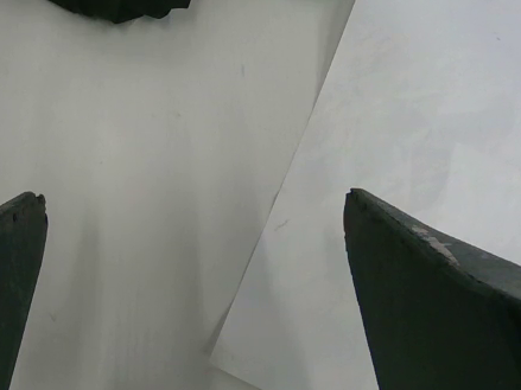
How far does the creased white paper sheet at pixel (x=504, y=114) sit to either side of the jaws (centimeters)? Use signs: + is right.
13.7
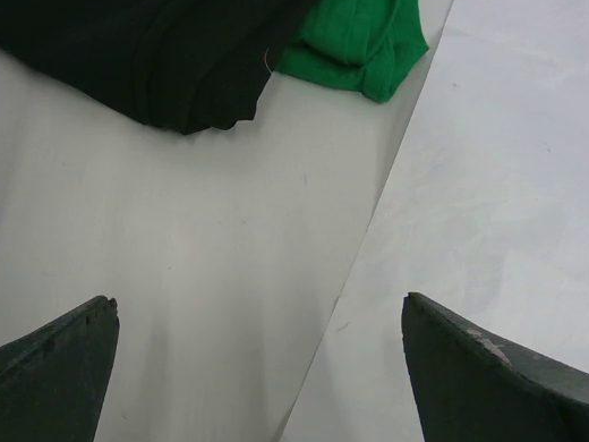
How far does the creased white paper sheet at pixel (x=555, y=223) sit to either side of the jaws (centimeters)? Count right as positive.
13.7
